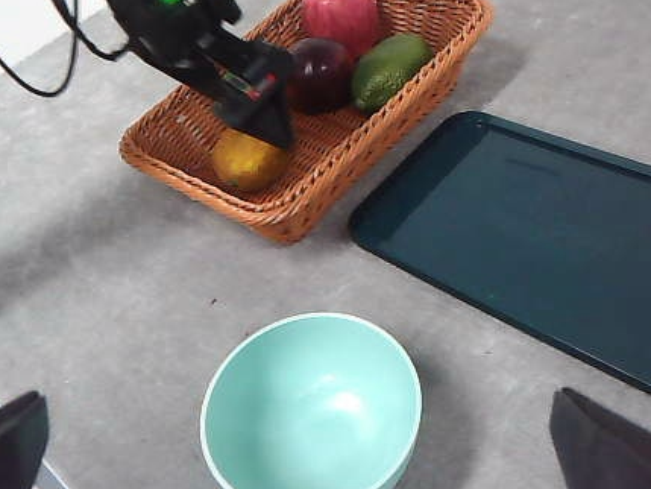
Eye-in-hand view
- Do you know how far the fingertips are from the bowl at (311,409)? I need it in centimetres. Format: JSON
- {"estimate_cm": 30}
